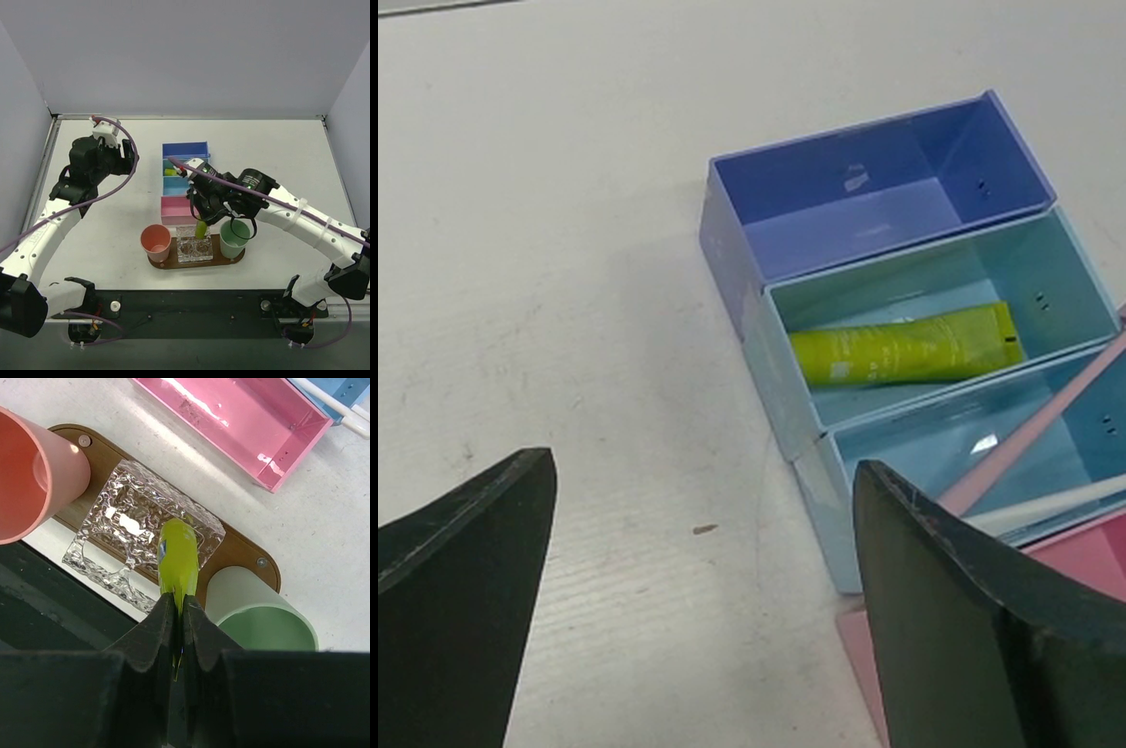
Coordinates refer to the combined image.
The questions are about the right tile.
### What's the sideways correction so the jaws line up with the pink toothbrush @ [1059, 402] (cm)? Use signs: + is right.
16.5

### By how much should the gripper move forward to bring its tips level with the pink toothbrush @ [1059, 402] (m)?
0.147

